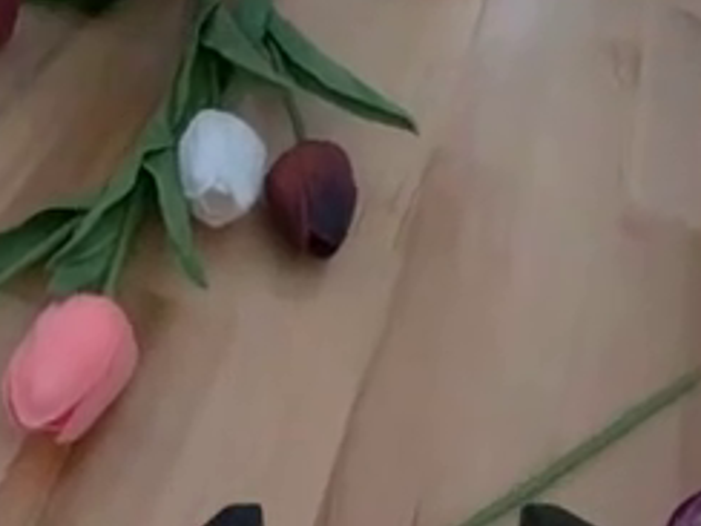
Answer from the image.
The image puts the white flower near 222,142 at a depth of 34.1 cm.
In this image, the depth of the thin green stem near 636,415 is roughly 36.3 cm.
In reality, the pink flower near 73,354 is 3.2 cm wide.
The white flower near 222,142 has a width of 3.1 cm.
Straight-line distance, the pink flower near 73,354 to the thin green stem near 636,415: 21.6 cm.
